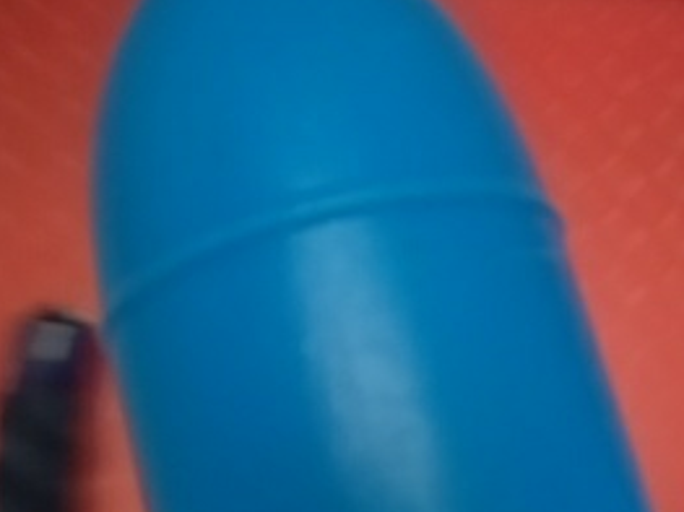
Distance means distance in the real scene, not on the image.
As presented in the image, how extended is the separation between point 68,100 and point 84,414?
7.0cm

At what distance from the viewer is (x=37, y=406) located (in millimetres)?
176

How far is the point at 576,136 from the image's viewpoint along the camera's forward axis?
0.199 meters

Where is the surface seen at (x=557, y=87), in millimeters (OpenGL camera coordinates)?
(50, 40, -204)

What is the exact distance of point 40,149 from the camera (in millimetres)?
198

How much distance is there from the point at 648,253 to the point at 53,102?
0.135m

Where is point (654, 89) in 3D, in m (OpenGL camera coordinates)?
(0.073, 0.041, -0.203)

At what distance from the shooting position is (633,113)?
7.91 inches

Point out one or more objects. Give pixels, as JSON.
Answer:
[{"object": "blue bottle", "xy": [383, 466]}]

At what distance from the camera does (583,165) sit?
0.197 m

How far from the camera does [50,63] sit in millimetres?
205

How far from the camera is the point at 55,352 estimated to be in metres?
0.180

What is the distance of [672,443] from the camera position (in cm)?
17.5
